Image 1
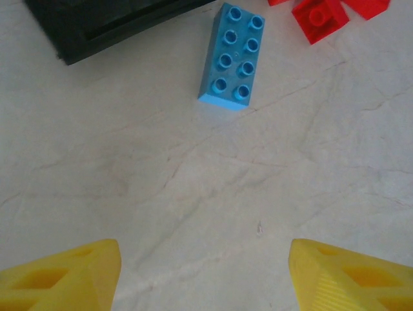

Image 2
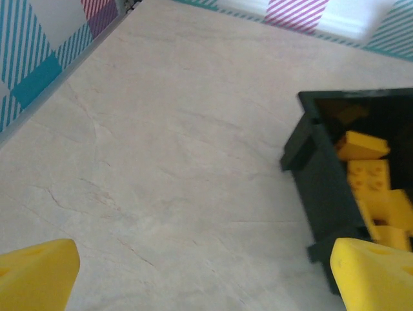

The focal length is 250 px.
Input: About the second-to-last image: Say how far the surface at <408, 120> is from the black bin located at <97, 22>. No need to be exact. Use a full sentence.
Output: distance from the surface at <408, 120> to the black bin located at <97, 22> is roughly 28 cm
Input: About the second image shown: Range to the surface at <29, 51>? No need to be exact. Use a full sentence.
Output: Along the camera's viewing axis, the surface at <29, 51> is 33 cm out.
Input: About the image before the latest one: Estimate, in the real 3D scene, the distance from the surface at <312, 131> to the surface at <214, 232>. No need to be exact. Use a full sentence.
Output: A straight line from the surface at <312, 131> to the surface at <214, 232> would be 11 cm long.
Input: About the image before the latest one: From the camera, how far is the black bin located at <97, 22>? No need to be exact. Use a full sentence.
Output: The scene depth at the black bin located at <97, 22> is 13 cm.
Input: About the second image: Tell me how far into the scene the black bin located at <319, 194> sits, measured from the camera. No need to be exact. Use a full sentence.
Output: The black bin located at <319, 194> is at a depth of 21 cm.
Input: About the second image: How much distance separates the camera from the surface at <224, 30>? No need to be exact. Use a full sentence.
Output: The photo places the surface at <224, 30> at a depth of 40 cm.
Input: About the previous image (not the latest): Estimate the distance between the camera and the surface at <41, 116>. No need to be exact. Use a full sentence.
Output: The surface at <41, 116> sits 15 cm from the camera.
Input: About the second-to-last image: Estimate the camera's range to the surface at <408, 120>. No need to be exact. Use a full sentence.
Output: The estimated depth of the surface at <408, 120> from the camera is 24 cm.
